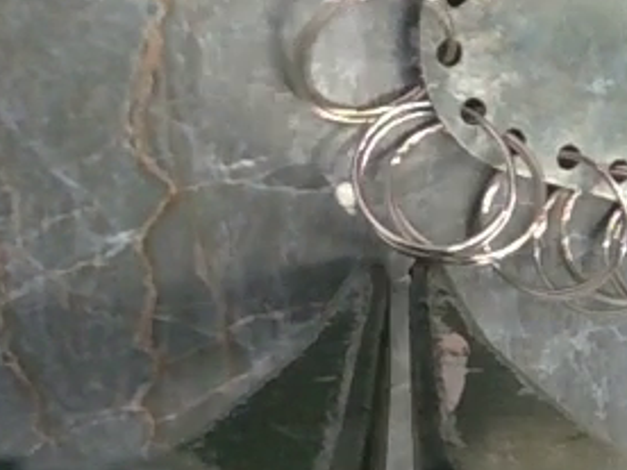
The z-distance from the camera to the point at <282, 312> is 15.0 cm.
Along the camera's viewing axis, the point at <146, 407> is 14.9 cm out.
The distance from the camera to the point at <453, 244> comes out to 15.4 cm.
The point at <489, 160> lies at roughly 14.7 cm from the camera.
From the look of it, the point at <344, 280> is 15.1 cm from the camera.
The segment joining the point at <216, 334> and the point at <489, 160> has a length of 4.8 cm.
The point at <282, 312> and the point at <146, 407> sit about 2.4 cm from each other.
